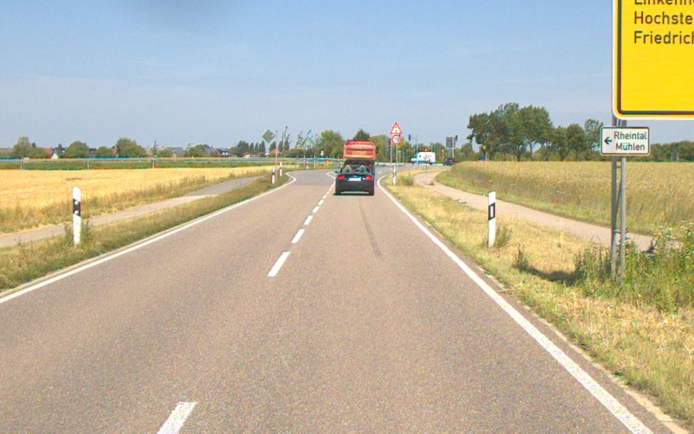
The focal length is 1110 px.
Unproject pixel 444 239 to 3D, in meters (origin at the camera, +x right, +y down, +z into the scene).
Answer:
(1.98, 0.44, 22.44)

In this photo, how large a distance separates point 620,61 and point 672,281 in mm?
2533

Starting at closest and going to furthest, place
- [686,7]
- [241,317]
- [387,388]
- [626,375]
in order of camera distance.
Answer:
[387,388]
[626,375]
[241,317]
[686,7]

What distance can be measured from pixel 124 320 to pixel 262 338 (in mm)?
1843

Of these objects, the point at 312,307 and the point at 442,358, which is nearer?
the point at 442,358

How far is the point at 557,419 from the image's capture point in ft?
22.0

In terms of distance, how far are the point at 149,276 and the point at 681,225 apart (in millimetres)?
20591

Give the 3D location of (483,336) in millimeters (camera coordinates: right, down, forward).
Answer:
(1235, 1024, 10075)

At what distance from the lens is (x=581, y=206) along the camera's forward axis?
142 ft

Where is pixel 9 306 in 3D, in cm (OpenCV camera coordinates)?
(-364, 92, 1219)

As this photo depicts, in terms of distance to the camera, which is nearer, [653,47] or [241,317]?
[241,317]

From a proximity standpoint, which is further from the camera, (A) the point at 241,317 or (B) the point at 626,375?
(A) the point at 241,317

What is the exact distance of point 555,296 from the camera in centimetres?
1258

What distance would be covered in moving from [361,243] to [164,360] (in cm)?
1230

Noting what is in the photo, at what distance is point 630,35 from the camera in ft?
42.8

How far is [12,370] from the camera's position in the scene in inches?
332

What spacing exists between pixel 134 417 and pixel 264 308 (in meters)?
5.01

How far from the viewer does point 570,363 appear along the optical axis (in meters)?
8.64

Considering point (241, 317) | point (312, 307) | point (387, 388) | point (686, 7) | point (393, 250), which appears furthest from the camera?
point (393, 250)

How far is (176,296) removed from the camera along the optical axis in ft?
42.7

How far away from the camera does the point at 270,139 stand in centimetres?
7015

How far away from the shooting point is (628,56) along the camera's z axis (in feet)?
42.9

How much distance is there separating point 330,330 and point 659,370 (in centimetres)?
337
